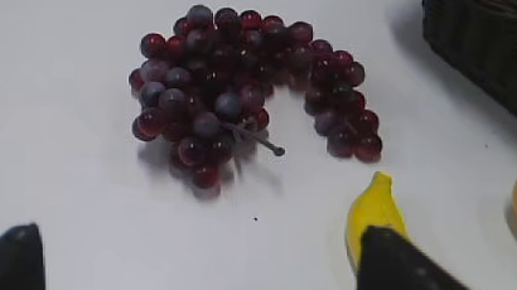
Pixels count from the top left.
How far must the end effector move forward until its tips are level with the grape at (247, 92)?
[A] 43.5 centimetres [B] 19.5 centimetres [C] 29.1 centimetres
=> [C]
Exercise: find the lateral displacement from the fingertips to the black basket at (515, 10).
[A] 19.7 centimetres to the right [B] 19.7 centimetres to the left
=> [A]
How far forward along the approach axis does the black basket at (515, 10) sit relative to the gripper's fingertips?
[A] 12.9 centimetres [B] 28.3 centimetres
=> [B]
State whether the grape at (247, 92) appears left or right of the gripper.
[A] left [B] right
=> [B]
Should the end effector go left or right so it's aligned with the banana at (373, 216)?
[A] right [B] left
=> [A]
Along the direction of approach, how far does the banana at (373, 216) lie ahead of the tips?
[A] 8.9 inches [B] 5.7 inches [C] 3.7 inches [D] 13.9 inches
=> [A]
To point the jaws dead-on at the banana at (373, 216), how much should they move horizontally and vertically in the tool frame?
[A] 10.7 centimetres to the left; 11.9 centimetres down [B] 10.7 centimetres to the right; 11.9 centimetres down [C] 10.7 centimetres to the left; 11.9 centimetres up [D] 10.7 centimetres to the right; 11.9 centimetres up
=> [B]
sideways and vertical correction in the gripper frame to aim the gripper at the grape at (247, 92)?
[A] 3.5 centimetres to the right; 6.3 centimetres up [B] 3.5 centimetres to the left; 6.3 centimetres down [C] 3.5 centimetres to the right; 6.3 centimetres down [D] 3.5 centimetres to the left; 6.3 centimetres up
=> [C]
